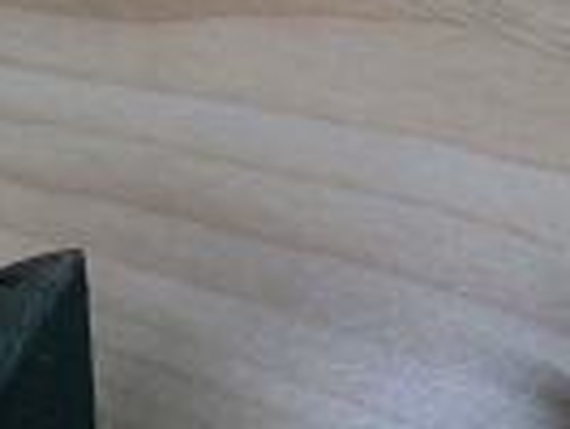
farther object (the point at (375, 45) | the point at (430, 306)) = point at (375, 45)
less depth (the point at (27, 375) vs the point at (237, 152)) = point at (27, 375)
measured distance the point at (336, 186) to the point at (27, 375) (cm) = 6.4
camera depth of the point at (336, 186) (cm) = 12.4
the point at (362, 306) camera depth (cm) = 11.4
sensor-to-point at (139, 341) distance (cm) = 11.1
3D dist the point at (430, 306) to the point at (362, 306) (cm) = 0.8
